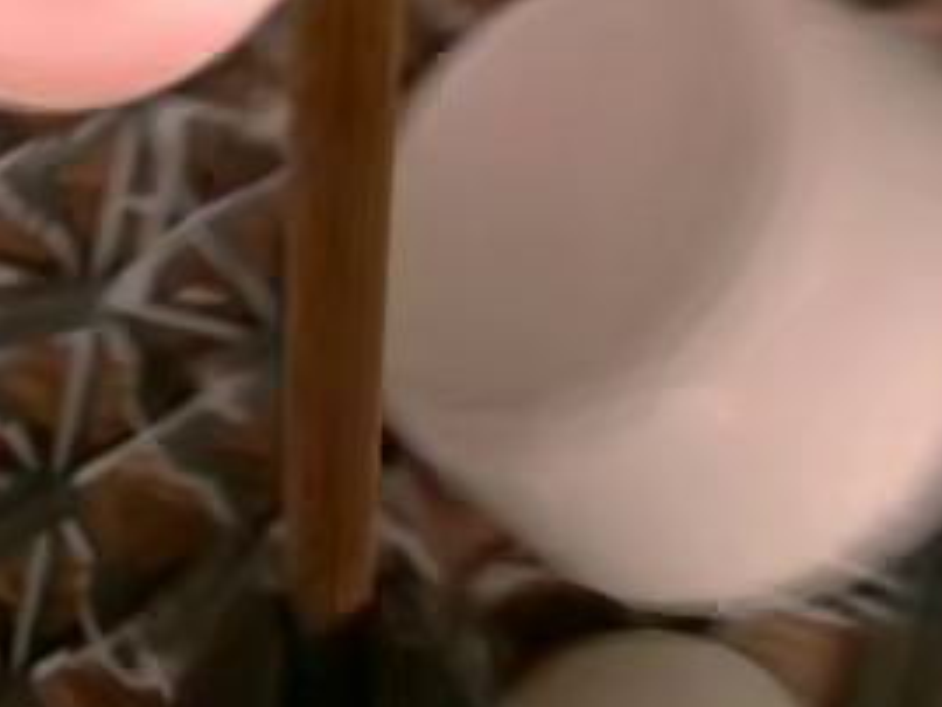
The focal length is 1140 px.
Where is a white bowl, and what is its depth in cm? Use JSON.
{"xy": [726, 288], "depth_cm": 15.5}
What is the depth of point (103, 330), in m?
0.284
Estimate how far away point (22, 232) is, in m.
0.289
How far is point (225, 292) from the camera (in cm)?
28.1
